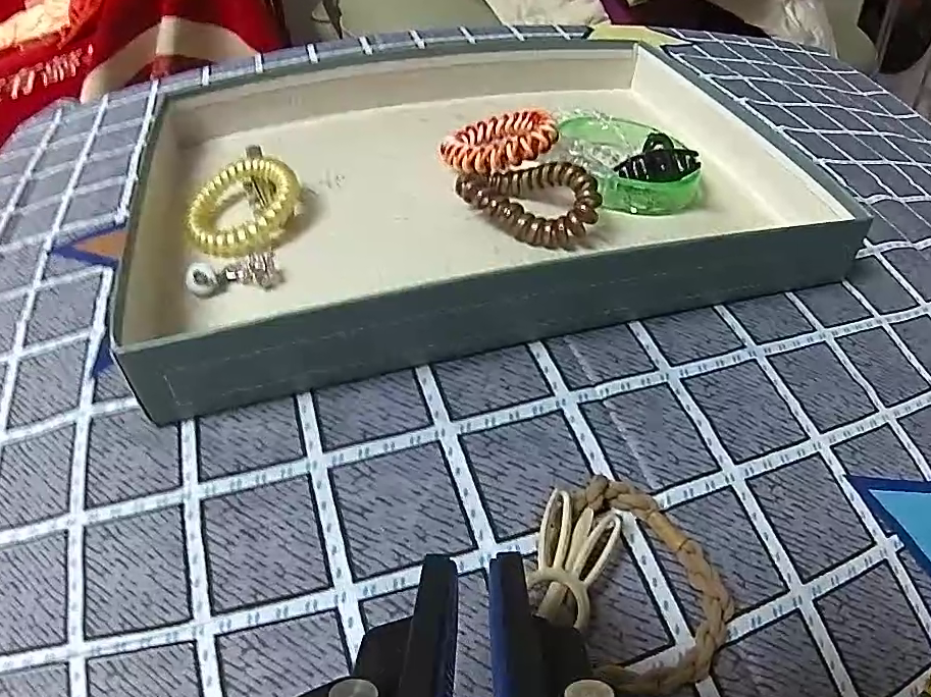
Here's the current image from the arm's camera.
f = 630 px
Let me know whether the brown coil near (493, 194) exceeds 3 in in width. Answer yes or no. No.
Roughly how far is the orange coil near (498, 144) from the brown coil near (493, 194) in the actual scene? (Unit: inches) 1.1
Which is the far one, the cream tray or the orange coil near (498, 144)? orange coil
